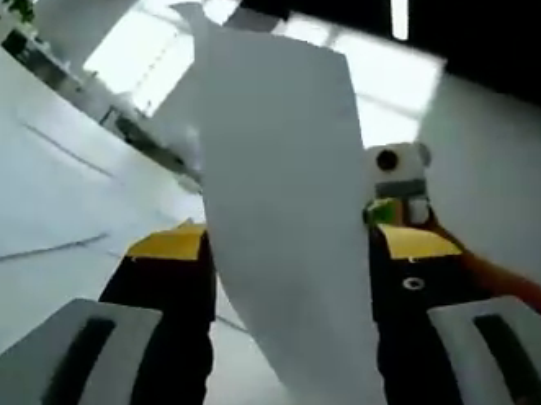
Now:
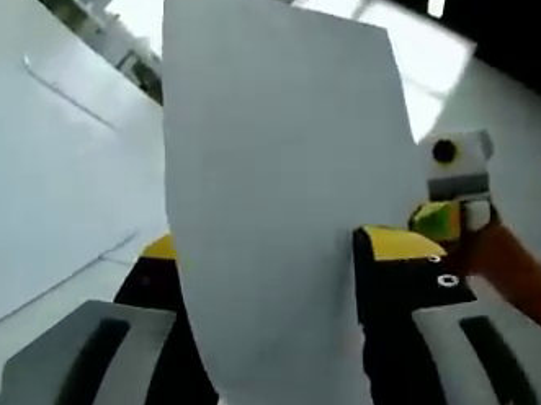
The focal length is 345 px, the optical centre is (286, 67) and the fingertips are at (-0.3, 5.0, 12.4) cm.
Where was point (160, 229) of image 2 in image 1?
[145, 233]
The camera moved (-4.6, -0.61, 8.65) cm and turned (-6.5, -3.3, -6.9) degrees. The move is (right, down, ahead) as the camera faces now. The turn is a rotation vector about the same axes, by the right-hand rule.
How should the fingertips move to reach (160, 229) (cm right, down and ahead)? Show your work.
Same point in image 1: (145, 233)
Lens distortion: too large to triangulate
Depth by eye ~ 27.2 cm
Right of the camera ~ -11.4 cm
Down from the camera ~ 14.7 cm
Offset = (right, down, depth) - fingertips = (-11.4, 14.7, 27.2) - (-0.3, 5.0, 12.4) = (-11.1, 9.7, 14.8) cm
Would closing now pinch that exact spot? no
